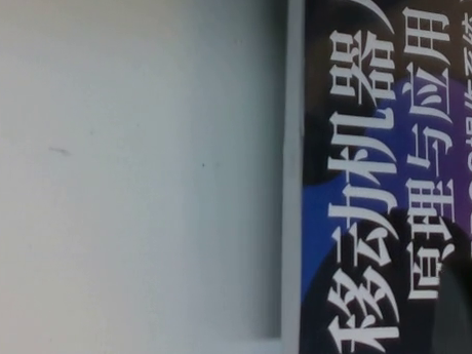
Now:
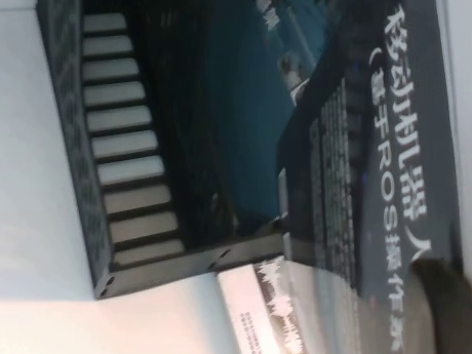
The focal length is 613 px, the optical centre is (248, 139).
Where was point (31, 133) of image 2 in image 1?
out of view
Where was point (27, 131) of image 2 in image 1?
out of view
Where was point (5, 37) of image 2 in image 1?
out of view
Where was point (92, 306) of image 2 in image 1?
out of view
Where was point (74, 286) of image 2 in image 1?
out of view
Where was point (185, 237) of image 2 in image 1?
out of view
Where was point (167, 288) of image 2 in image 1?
out of view
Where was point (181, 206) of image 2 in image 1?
out of view
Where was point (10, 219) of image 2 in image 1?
out of view
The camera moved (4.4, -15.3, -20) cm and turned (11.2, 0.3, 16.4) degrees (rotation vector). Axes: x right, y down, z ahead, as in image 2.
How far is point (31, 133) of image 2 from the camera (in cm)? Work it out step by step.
In image 1: out of view, so can't triangulate
Estimated depth ≈ 51.9 cm
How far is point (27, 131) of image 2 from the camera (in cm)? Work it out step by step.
In image 1: out of view, so can't triangulate
Estimated depth ≈ 51.8 cm
